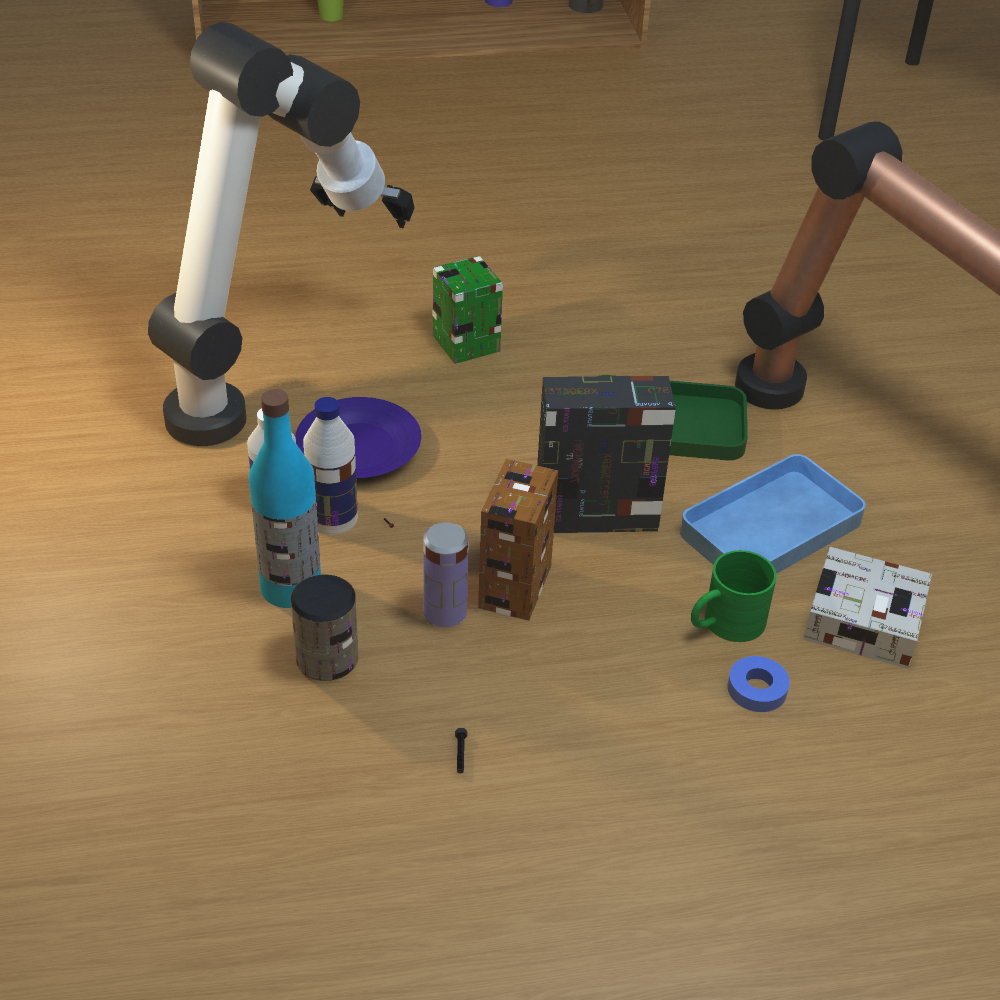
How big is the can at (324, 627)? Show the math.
True size ~ 12.5 cm
Edges: (322, 575), (327, 680)
Apparent size = sqrt((327 - 322)**2 + (680 - 575)**2) = 105 px
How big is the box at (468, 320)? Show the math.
True size ~ 14.7 cm
Edges: (468, 258), (468, 359)
Apparent size = 359 - 258 = 101 px
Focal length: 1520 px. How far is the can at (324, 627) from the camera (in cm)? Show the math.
Depth = focal length * true size / apparent size = 1520 * 12.5 / 105 = 181.0 cm
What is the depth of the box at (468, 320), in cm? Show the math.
Depth = focal length * true size / apparent size = 1520 * 14.7 / 101 = 221.2 cm
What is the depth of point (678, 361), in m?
2.269
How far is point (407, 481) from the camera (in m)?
2.053
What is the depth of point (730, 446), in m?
2.089
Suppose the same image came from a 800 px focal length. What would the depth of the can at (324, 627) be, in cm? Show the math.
Depth = focal length * true size / apparent size = 800 * 12.5 / 105 = 95.2 cm
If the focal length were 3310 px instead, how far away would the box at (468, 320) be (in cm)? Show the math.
Depth = focal length * true size / apparent size = 3310 * 14.7 / 101 = 481.8 cm
